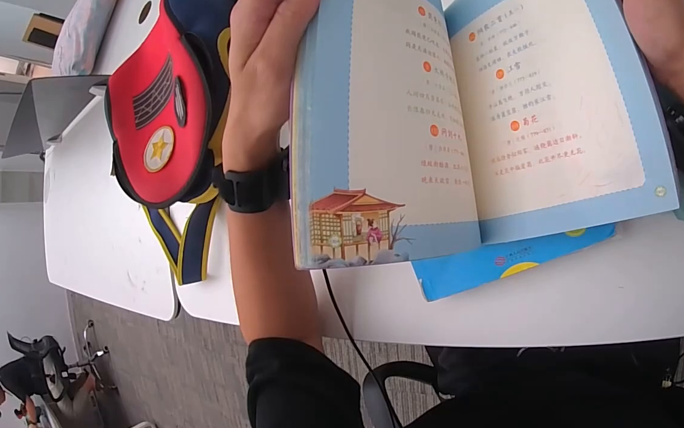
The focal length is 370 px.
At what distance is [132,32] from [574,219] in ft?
3.222

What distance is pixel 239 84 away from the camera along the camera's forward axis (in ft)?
0.677

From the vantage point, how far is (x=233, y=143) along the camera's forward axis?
247 mm

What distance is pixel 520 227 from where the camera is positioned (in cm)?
25.3

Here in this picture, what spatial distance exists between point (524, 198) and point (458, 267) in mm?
91

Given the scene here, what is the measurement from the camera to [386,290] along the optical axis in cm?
37.3

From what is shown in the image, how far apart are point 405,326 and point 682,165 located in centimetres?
29.8

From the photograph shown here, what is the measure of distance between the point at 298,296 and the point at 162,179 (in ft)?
0.826

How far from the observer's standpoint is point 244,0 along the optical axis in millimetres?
186

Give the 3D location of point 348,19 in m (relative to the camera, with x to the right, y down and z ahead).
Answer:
(-0.001, -0.115, 0.199)

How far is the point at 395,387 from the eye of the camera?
3.975 feet

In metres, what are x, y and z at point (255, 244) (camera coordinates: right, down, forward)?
(-0.072, 0.024, 0.301)

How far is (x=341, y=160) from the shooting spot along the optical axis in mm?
201

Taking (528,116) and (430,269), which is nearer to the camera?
(528,116)

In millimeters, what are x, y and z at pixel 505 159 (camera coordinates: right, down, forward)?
(116, -40, 247)

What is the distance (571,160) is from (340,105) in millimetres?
152

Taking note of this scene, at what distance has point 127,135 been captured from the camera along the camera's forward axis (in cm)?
47.2

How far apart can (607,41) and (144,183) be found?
0.528m

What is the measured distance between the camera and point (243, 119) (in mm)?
227
